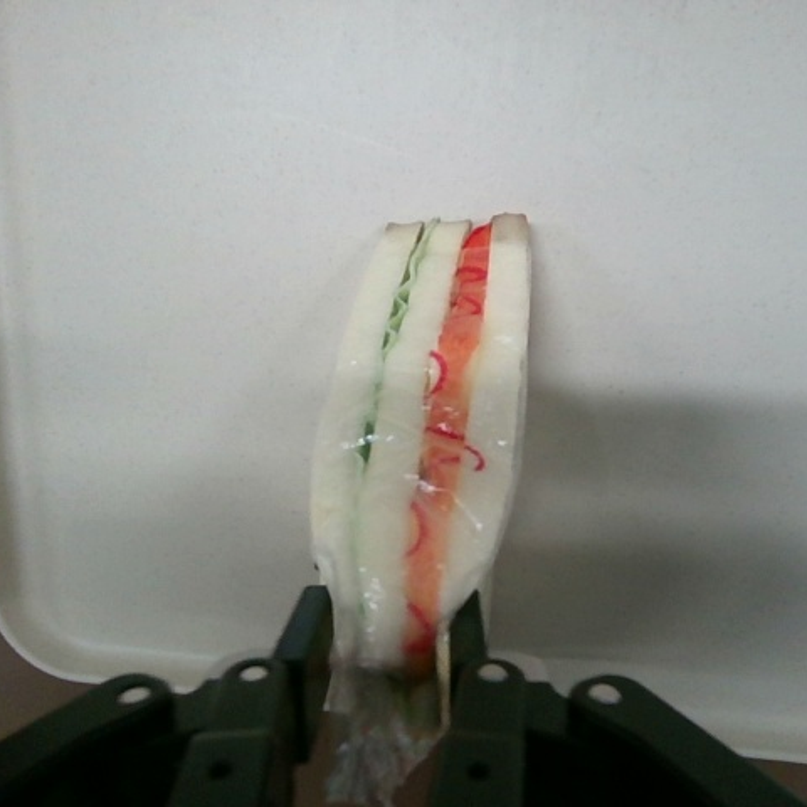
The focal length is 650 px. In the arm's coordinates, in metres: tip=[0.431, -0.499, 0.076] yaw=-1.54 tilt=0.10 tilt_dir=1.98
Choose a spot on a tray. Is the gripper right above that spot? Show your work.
Tray: pixel (740, 253)
Where the gripper would land: (393, 621)
Offset right in the image: about 0.102 m
Offset up in the image: about 0.090 m
Image right, in the arm's axes = (cos(yaw), sin(yaw)) = (cos(-1.54), sin(-1.54)) = (0.031, -1.000)
Image up, in the arm's axes = (-sin(yaw), cos(yaw)) = (1.000, 0.031)
Move = offset right * image right + offset up * image up = 0.102 * (0.031, -1.000) + 0.090 * (1.000, 0.031) = (0.093, -0.099) m
New position = tip + move = (0.431, -0.499) + (0.093, -0.099) = (0.524, -0.598) m
Distance to move = sqrt(0.093^2 + (-0.099)^2) = 0.136 m
Lined up (within 0.02 m)? 0.136 >= 0.02, so no
